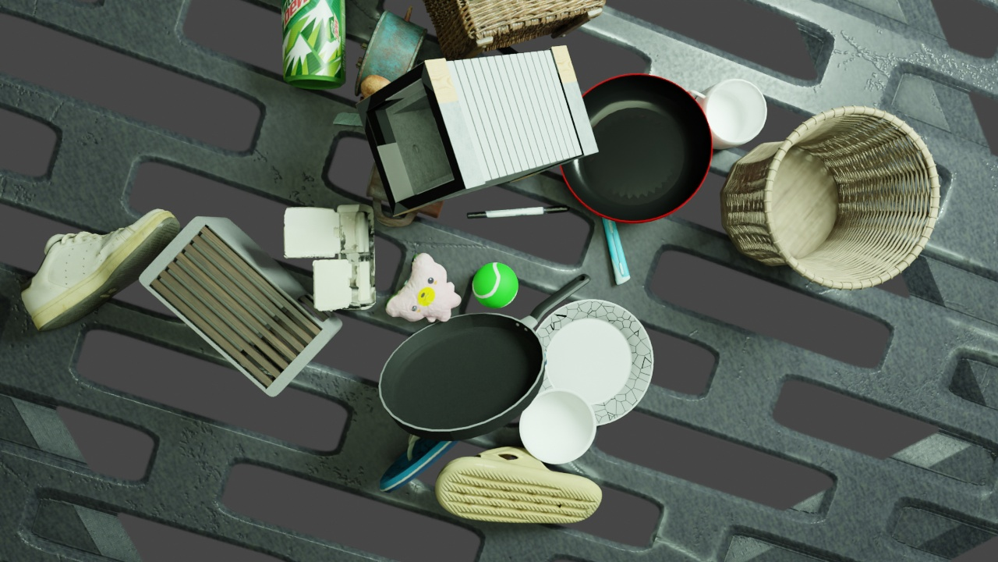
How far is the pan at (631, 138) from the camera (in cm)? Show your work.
Opposite edges: (561, 165), (710, 165)
Actual size across the line of sight ≈ 21.1 cm
Apparent size = 710 − 561 = 149 px
Focal length ≈ 720 px
Depth = focal length × actual size ÷ apparent size = 720 × 21.1 ÷ 149 = 102.0 cm
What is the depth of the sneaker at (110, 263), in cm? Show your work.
Opposite edges: (28, 314), (171, 212)
Actual size across the line of sight ≈ 23.9 cm
Apparent size = √((171 − 28)² + (314 − 212)²) = 176 px
Depth = focal length × actual size ÷ apparent size = 720 × 23.9 ÷ 176 = 97.8 cm
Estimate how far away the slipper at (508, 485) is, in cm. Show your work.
Opposite edges: (435, 484), (600, 488)
Actual size across the line of sight ≈ 24.2 cm
Apparent size = √((600 − 435)² + (488 − 484)²) = 165 px
Depth = focal length × actual size ÷ apparent size = 720 × 24.2 ÷ 165 = 105.6 cm
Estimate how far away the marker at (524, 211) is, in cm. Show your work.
Opposite edges: (466, 216), (569, 209)
Actual size across the line of sight ≈ 15.1 cm
Apparent size = √((569 − 466)² + (216 − 209)²) = 103 px
Depth = focal length × actual size ÷ apparent size = 720 × 15.1 ÷ 103 = 105.6 cm
